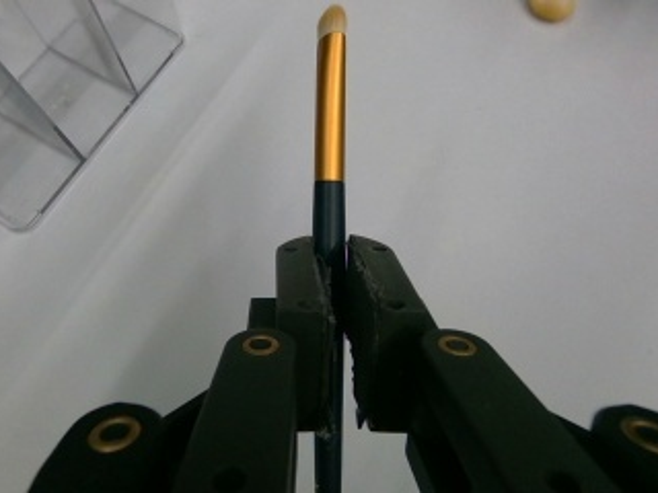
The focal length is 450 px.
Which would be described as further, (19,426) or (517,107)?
(517,107)

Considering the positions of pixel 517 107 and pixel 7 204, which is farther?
pixel 517 107

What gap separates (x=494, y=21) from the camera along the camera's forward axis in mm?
248

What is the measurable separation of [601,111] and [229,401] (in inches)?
9.91

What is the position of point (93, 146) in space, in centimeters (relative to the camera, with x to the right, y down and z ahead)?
(-11.1, -4.7, 20.1)

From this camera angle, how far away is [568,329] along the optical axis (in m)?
0.202

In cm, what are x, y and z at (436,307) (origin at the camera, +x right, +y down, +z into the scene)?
(4.6, 2.6, 19.8)

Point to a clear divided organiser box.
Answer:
[11,93]

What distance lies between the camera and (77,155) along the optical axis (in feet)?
0.631

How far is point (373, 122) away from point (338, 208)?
0.141 m

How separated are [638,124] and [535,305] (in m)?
0.115

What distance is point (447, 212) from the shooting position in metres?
0.212

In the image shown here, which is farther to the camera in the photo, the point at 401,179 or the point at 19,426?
the point at 401,179

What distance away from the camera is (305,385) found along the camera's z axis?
0.075 m

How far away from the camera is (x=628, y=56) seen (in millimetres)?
250

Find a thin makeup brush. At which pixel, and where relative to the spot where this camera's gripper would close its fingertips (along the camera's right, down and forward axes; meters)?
[330, 101], offset (0.000, -0.037, -0.023)

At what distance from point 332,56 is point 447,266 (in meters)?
0.132

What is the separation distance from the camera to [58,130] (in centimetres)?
17.4

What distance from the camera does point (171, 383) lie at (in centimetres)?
17.7
